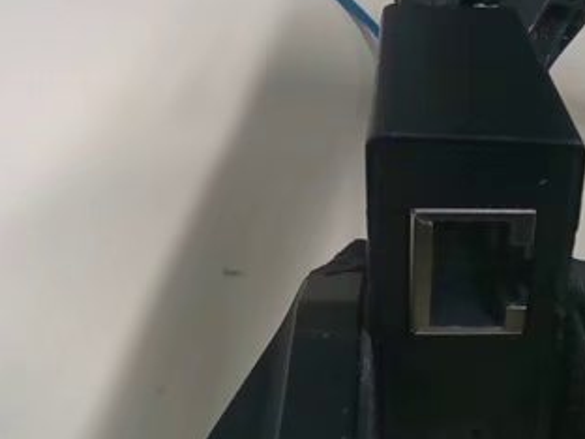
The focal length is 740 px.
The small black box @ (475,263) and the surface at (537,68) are 28 millimeters apart.
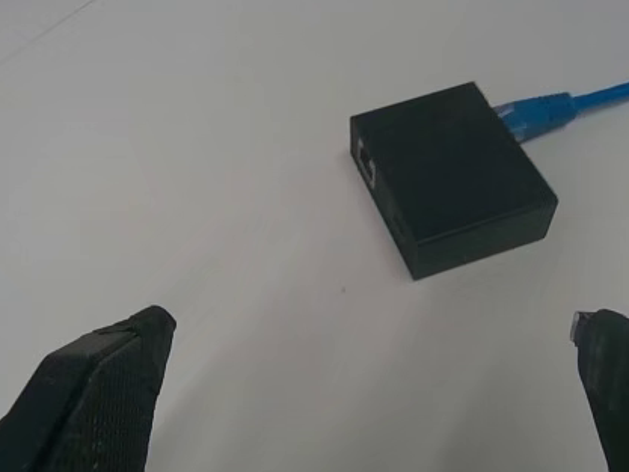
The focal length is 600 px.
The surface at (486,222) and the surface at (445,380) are 45 millimeters apart.
